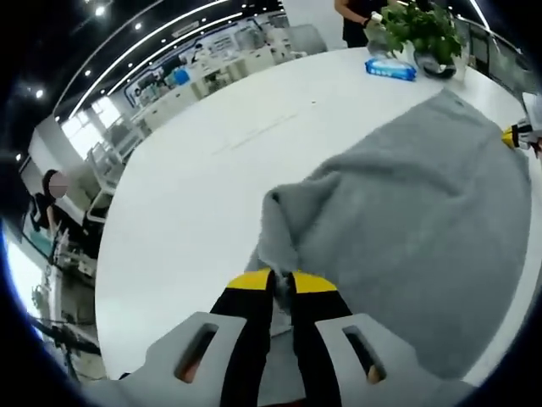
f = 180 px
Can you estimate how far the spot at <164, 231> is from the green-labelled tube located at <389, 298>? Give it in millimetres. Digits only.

not in the image

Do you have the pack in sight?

yes

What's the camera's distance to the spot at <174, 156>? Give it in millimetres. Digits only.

414

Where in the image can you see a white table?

<195, 195>

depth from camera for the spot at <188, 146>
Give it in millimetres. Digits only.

418

